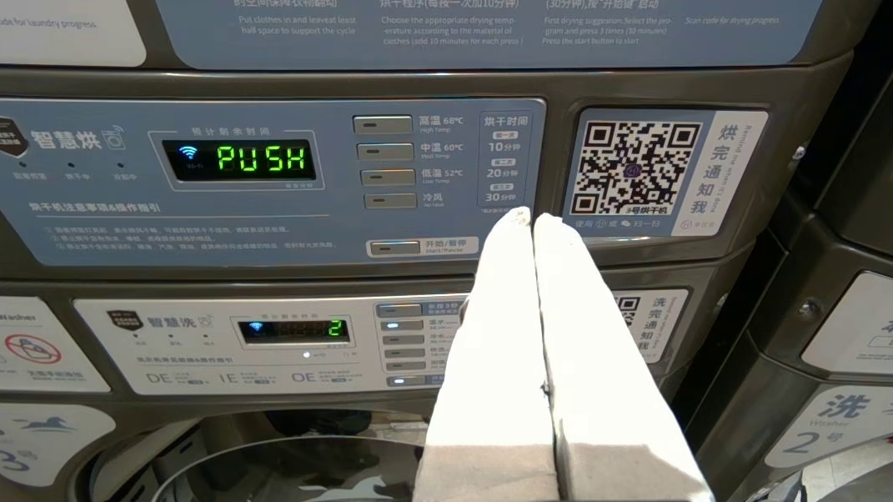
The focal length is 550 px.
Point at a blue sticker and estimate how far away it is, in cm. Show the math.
Pixel: (268, 13)
Edge pixels: (162, 15), (815, 15)
Span in pixels = 815 − 162 = 653 px
Physical span ≈ 28.3 cm
Depth = focal length × physical span / span in pixels = 550 × 28.3 / 653 = 23.8 cm
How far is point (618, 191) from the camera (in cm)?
30.7
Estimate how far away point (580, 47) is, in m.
0.242
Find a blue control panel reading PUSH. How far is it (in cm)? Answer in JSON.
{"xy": [131, 183], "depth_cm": 27.4}
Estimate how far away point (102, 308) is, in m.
0.338
